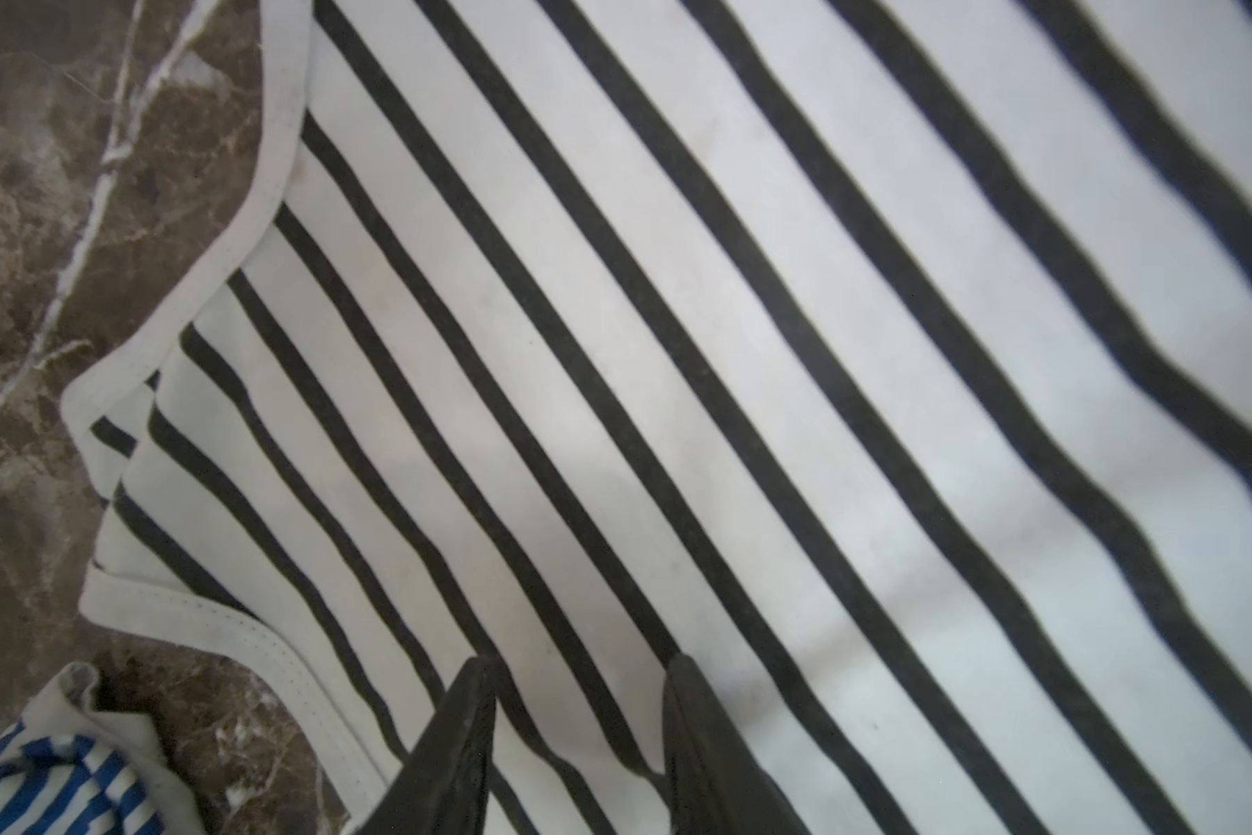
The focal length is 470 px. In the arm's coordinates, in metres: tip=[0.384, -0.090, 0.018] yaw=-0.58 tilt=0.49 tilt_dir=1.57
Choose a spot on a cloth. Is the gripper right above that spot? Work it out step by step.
Cloth: at (720, 332)
Spot straight below the gripper: (588, 660)
Error right in the image ≈ 0.027 m
Error up in the image ≈ 0.065 m
Image right, in the arm's axes = (cos(yaw), sin(yaw)) = (cos(-0.58), sin(-0.58)) = (0.836, -0.548)
Image up, in the arm's axes = (-sin(yaw), cos(yaw)) = (0.548, 0.836)
Move = error right × image right + error up × image up = 0.027 × (0.836, -0.548) + 0.065 × (0.548, 0.836) = (0.058, 0.040) m
Target = tip + move = (0.384, -0.090) + (0.058, 0.040) = (0.442, -0.050) m
Distance to move = √(0.058² + 0.040²) = 0.070 m
Lined up (within 0.02 m)? 0.070 ≥ 0.02, so no
